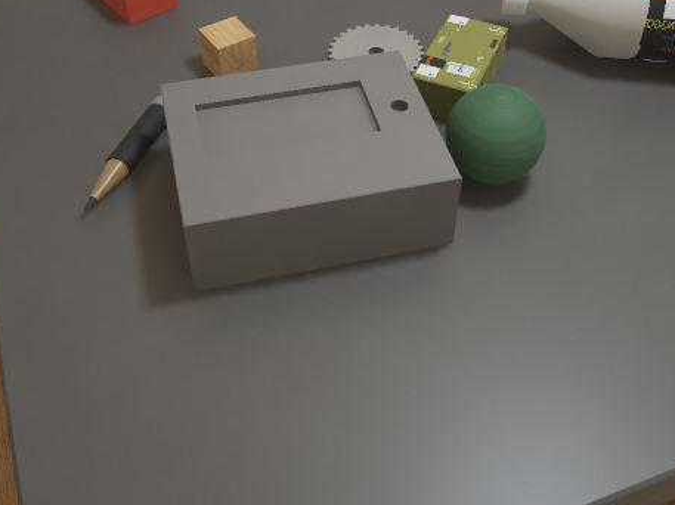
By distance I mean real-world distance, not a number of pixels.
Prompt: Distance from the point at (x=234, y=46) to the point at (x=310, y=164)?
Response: approximately 131 mm

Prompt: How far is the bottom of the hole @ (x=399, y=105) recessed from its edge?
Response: approximately 6 mm

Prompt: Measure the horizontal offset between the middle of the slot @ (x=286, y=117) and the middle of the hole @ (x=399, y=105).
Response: approximately 55 mm

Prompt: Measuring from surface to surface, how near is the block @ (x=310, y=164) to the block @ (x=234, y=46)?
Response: approximately 50 mm

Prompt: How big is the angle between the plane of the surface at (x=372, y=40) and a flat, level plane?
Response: approximately 2 deg

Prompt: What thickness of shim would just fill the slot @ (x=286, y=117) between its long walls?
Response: approximately 39 mm

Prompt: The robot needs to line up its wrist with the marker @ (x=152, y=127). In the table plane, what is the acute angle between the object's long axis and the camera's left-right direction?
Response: approximately 71 deg

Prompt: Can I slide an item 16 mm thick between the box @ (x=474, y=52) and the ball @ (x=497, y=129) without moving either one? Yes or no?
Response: no

